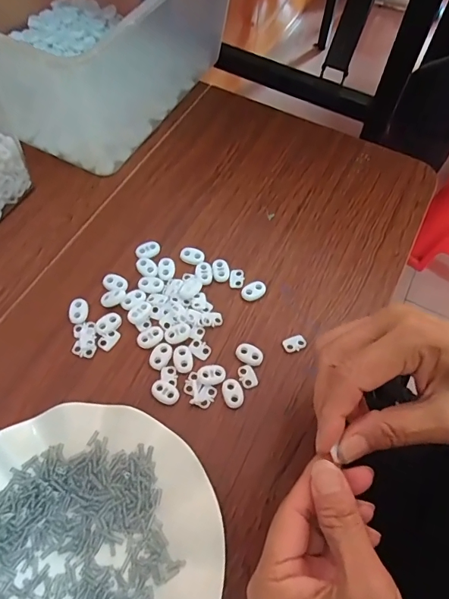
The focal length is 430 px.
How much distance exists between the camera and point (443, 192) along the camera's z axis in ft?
3.094

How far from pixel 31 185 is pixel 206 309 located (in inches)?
9.04

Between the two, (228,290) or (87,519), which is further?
(228,290)

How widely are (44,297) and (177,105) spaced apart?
0.910 feet

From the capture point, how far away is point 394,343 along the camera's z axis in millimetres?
222

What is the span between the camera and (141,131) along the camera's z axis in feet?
1.531

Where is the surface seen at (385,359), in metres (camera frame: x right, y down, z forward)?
(0.084, 0.031, 0.222)

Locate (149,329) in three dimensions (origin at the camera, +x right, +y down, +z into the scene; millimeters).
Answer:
(-63, 25, 358)

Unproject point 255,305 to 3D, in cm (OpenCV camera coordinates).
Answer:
(2.7, 0.6, 37.5)

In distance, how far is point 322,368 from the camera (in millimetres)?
250

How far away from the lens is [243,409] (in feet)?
1.085

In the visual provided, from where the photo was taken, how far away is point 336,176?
45.1cm

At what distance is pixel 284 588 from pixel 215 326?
20.1cm

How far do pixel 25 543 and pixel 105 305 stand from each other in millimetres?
180

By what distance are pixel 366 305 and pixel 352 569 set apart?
0.773ft

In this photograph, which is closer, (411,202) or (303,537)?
(303,537)

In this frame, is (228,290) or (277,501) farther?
(228,290)

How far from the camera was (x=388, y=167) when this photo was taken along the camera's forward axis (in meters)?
0.464

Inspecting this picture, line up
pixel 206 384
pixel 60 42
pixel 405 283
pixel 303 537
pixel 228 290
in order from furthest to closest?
1. pixel 405 283
2. pixel 60 42
3. pixel 228 290
4. pixel 206 384
5. pixel 303 537

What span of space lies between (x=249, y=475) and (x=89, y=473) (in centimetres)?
11.3

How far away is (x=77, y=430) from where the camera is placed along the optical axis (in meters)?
0.305

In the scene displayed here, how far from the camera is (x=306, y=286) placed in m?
0.394

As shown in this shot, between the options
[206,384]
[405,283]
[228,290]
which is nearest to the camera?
[206,384]
